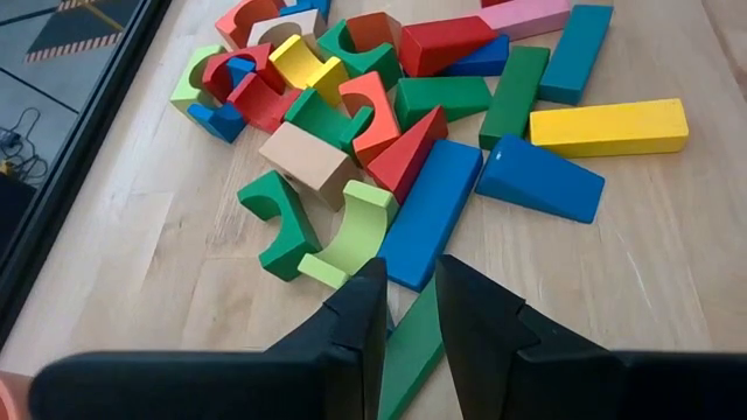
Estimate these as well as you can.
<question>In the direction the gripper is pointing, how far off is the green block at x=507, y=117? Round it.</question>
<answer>Approximately 14 centimetres</answer>
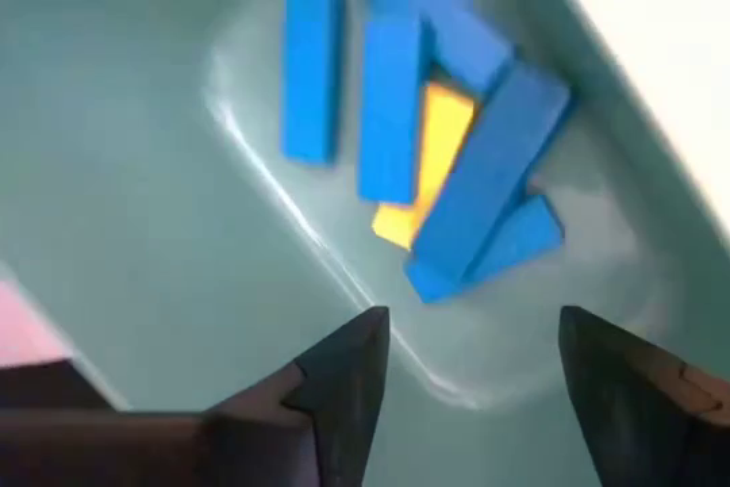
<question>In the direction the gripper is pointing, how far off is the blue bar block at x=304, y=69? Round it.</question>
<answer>Approximately 12 centimetres</answer>
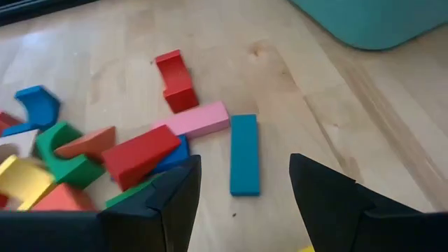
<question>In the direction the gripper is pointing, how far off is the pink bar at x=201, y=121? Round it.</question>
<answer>Approximately 11 centimetres</answer>
